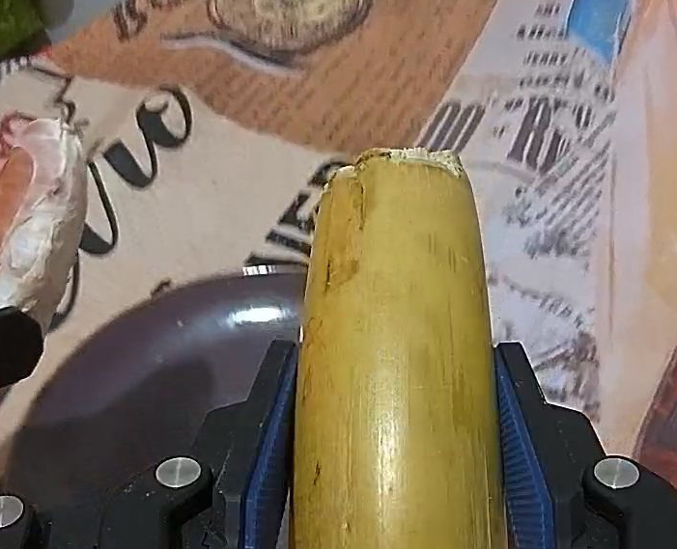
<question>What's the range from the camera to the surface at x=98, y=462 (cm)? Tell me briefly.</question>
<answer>Somewhere near 21.0 centimetres.</answer>
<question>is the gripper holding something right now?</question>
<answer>Yes, there's an object held between its jaws.</answer>
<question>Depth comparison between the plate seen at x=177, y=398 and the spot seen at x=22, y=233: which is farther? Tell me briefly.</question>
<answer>The plate lies farther out.</answer>
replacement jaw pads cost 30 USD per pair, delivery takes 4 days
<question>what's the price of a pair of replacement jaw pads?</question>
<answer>30 USD</answer>
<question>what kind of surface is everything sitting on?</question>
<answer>It's a surface covered with a printed pattern of lettering and drawings.</answer>
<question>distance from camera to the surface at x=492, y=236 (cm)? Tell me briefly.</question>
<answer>About 28.1 centimetres.</answer>
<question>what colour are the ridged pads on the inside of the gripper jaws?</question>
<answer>The ridged pads are blue.</answer>
